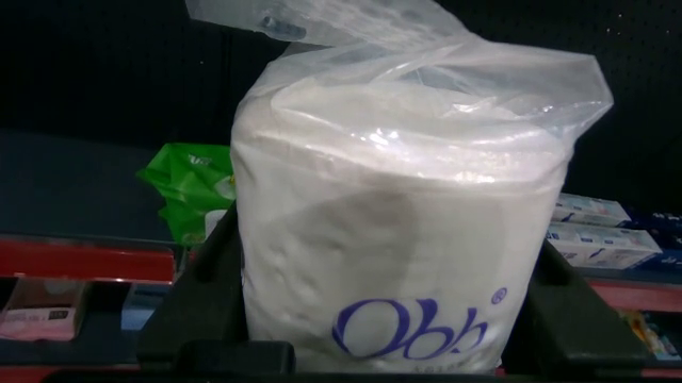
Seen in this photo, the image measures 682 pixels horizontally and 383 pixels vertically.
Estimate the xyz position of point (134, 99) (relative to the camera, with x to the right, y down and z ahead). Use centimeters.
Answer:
(-29.9, -13.3, 50.6)

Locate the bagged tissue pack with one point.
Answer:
(405, 213)

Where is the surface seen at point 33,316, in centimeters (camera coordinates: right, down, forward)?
(-53.9, 22.2, 60.9)

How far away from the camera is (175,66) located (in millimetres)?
493

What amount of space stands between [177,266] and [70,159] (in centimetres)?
17.4

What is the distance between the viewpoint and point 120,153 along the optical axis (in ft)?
1.340

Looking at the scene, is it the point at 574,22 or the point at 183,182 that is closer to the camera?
the point at 183,182

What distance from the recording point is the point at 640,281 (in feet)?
1.610

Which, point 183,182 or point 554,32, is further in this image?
point 554,32

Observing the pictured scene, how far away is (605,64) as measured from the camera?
0.552m

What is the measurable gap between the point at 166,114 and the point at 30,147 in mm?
178

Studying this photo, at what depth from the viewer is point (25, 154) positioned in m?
0.376

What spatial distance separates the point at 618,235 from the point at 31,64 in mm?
823

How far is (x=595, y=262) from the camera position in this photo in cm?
46.7

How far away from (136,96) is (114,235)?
0.246 metres

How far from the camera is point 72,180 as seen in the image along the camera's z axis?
1.224 feet

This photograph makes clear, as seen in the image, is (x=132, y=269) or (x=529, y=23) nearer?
(x=132, y=269)

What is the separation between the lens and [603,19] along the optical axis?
506mm
